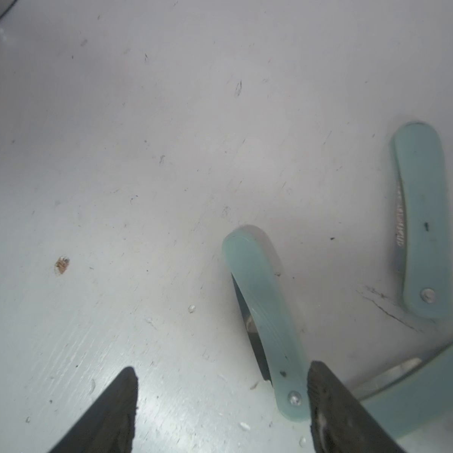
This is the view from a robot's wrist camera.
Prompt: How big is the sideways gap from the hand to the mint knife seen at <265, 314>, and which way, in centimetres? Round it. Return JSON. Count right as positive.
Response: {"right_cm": 3}

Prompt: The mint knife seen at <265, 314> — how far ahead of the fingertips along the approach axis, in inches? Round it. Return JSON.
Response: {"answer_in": 2}

